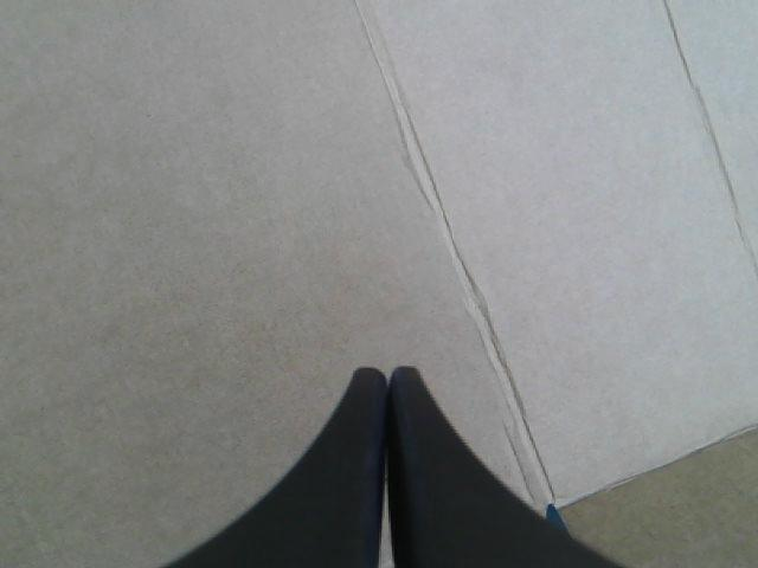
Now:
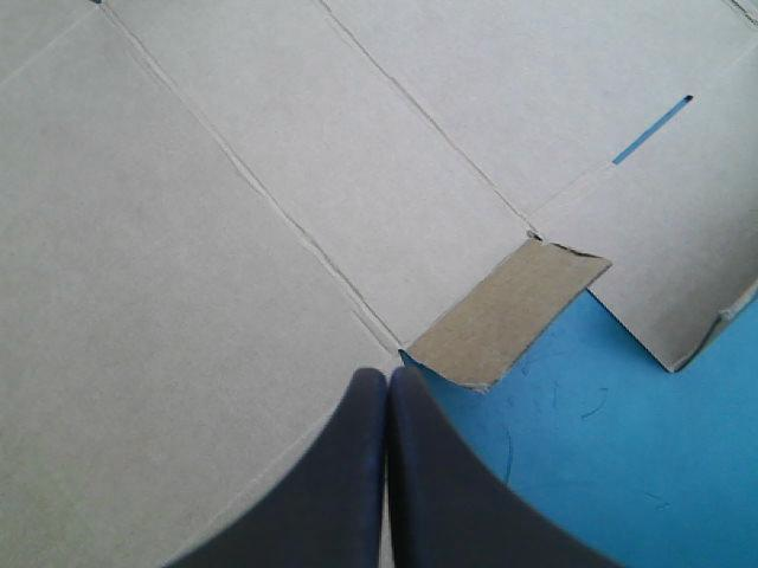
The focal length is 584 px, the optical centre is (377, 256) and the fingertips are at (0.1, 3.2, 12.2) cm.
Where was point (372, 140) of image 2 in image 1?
[627, 179]
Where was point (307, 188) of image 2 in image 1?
[502, 221]
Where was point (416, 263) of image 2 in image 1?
[619, 391]
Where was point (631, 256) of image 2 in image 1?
out of view
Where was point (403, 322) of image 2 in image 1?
[568, 468]
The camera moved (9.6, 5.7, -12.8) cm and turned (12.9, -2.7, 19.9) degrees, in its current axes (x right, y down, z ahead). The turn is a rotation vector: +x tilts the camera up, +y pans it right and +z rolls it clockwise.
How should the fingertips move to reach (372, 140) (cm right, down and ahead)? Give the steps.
Same point in image 1: (627, 179)
Lens distortion: small
With the camera's turn undone = (627, 179) rotated by (-12.9, 2.7, -19.9) degrees = (635, 223)
Disparity in x = 635 - 372 = 263 px
Pixels from centre = 635 - 377 = 258 px
Depth = (focal length × move right - pixels from centre × move ahead) / disparity = (584 × 9.6 - 258 × (-12.8)) / 263 = (5606.4 - (-3302.4)) / 263 = 8908.8 / 263 = 33.9 cm
Right of the camera = (x - centre x) × depth / focal length = (372 - 377) × 33.9 / 584 = -0.3 cm
Down from the camera = (y - centre y) × depth / focal length = (140 - 256) × 33.9 / 584 = -6.7 cm
From the fingertips = (right, down, depth) - fingertips = (-0.3, -6.7, 33.9) - (0.1, 3.2, 12.2) = (-0.4, -9.9, 21.7) cm
If I closed now, would that point be between the fingertips? no
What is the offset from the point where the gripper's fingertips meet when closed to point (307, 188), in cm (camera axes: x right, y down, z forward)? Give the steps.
Same point in image 1: (502, 221)
Lens distortion: small
With the camera's turn undone = (502, 221) rotated by (-12.9, 2.7, -19.9) degrees = (534, 305)
Disparity in x = 534 - 307 = 227 px
Pixels from centre = 534 - 377 = 157 px
Depth = (focal length × move right - pixels from centre × move ahead) / disparity = (584 × 9.6 - 157 × (-12.8)) / 227 = (5606.4 - (-2009.6)) / 227 = 7616 / 227 = 33.6 cm
Right of the camera = (x - centre x) × depth / focal length = (307 - 377) × 33.6 / 584 = -4.0 cm
Down from the camera = (y - centre y) × depth / focal length = (188 - 256) × 33.6 / 584 = -3.9 cm
From the fingertips = (right, down, depth) - fingertips = (-4.0, -3.9, 33.6) - (0.1, 3.2, 12.2) = (-4.1, -7.1, 21.4) cm
If I closed now, would that point be between the fingertips? no
